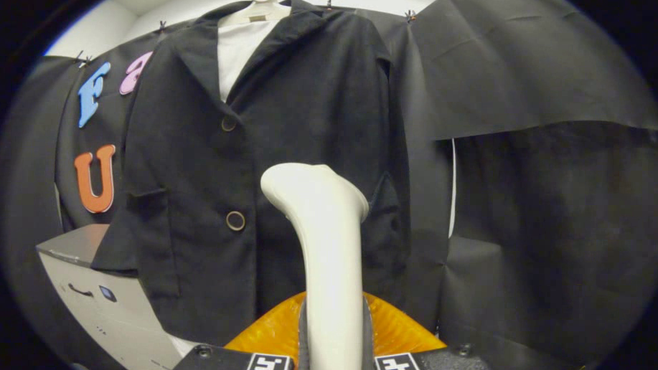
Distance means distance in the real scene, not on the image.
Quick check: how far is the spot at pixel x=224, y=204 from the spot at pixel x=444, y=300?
About 89.5 cm.
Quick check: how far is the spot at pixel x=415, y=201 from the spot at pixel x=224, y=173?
About 73.7 cm.
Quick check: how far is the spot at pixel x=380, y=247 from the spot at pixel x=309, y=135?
About 17.5 cm.
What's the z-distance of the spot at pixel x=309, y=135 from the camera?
About 27.1 cm.
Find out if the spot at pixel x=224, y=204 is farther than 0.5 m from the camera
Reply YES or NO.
NO.
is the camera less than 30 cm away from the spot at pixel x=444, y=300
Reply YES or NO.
NO.
